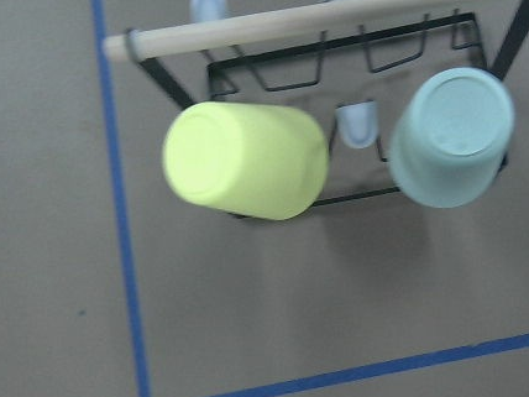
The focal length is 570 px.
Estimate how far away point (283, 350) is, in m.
0.45
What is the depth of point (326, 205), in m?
0.46
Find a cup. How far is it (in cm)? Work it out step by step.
Location: (251, 160)
Opposite edges: (238, 212), (252, 104)
Size in the image = sqrt((252 - 238)^2 + (212 - 104)^2) = 109 px
Real size ≈ 6.0 cm
Distance = focal length * real size / size in the image = 570 * 6.0 / 109 = 31.4 cm
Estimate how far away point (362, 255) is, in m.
0.46
